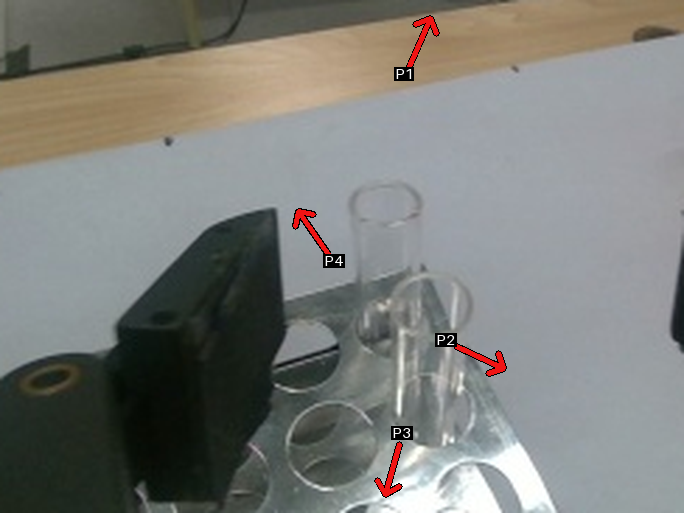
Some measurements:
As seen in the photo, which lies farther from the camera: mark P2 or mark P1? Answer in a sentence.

Mark P1 is deeper.

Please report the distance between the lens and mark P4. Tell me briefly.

27.5 cm.

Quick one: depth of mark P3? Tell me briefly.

12.6 cm, roughly.

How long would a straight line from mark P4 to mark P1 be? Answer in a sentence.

They're about 22.8 cm apart.

